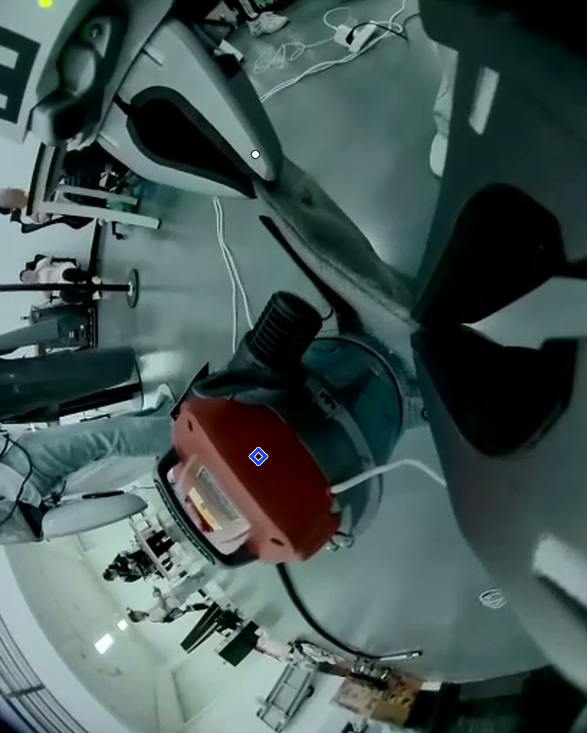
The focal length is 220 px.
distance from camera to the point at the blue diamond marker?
17.0 cm.
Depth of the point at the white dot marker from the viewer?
It's roughly 7.9 cm from the lens.
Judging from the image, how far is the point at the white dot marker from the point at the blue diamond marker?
Estimated: 19.9 cm.
